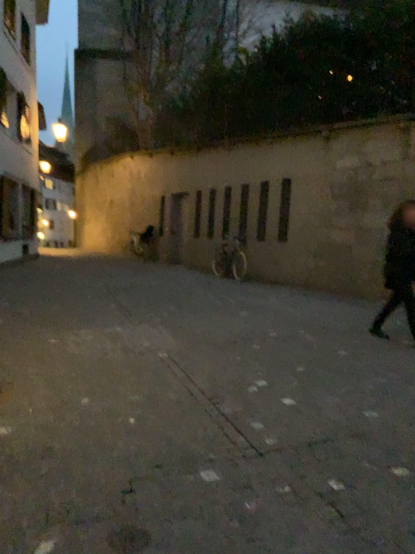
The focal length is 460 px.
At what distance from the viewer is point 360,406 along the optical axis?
11.6ft

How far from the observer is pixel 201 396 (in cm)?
369

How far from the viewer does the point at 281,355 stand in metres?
4.77

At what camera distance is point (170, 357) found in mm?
4672

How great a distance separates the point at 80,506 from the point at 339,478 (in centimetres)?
139

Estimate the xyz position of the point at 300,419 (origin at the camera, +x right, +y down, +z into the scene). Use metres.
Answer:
(0.67, 1.06, 3.30)

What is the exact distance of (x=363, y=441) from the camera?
299 centimetres

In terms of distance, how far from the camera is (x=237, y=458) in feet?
9.02

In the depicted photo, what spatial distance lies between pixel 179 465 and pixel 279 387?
1.49 meters

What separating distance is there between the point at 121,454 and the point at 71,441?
36 cm

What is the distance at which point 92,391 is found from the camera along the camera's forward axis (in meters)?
3.69

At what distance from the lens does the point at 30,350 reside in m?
4.71

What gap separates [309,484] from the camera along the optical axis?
2506 mm

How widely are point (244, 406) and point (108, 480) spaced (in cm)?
134

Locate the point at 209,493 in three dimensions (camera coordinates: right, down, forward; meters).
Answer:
(0.02, 1.14, 2.38)

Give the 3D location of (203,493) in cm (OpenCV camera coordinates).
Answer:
(-2, 114, 237)
